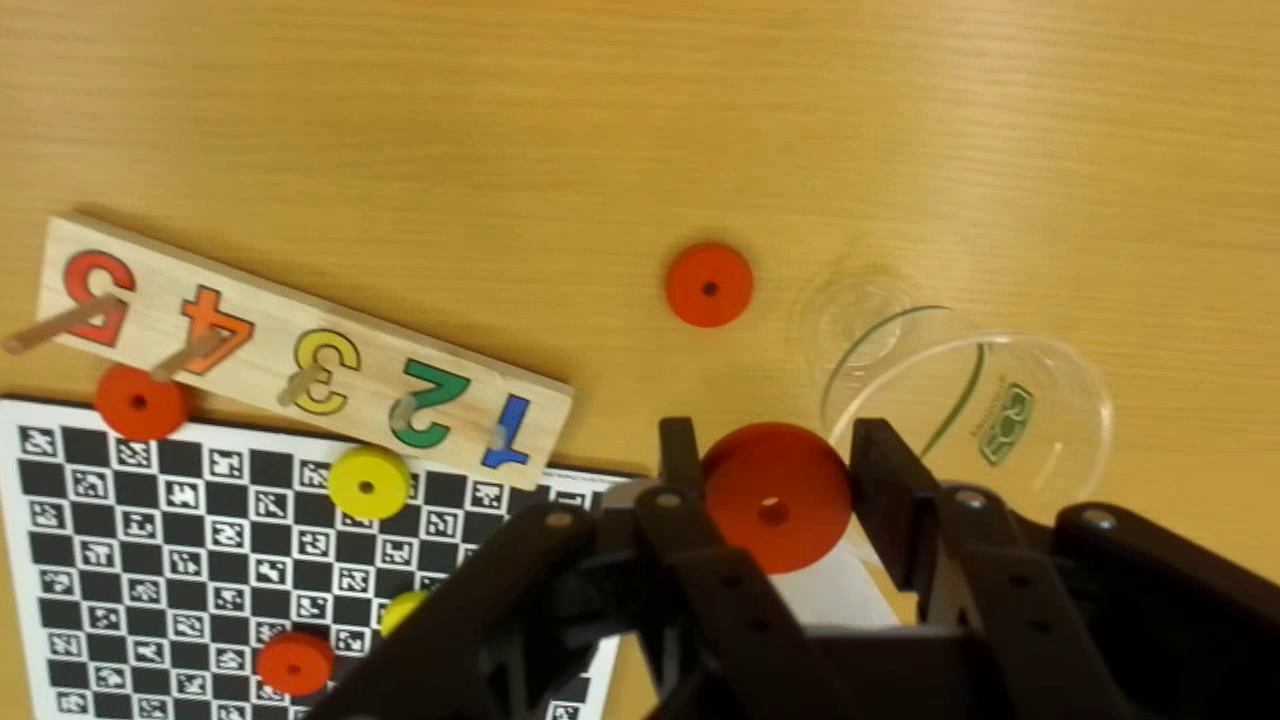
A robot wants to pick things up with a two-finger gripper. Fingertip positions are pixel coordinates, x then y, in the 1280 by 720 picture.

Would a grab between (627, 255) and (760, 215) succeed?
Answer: No

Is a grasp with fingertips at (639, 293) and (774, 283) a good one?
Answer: Yes

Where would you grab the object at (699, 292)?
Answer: [[643, 303], [773, 259]]

